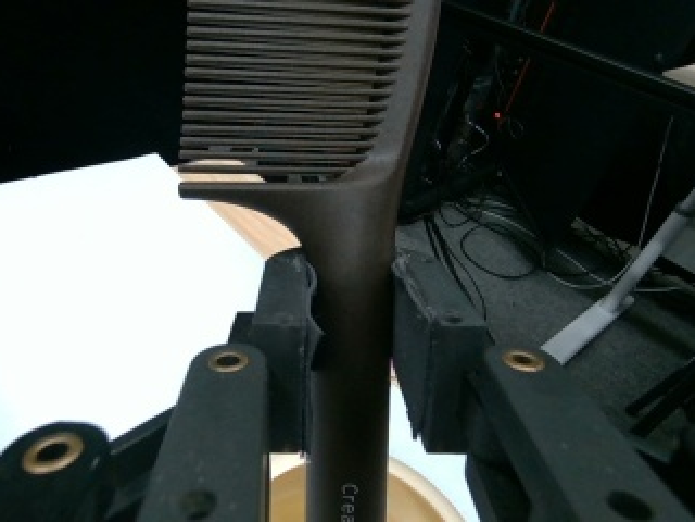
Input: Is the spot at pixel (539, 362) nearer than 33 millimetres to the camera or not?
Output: no
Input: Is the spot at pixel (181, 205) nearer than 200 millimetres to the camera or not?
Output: no
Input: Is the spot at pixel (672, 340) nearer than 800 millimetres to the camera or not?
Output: no
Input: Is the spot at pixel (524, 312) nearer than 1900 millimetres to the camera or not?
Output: yes
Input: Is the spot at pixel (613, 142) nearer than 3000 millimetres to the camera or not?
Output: yes
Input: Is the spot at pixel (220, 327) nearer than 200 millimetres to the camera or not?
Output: no
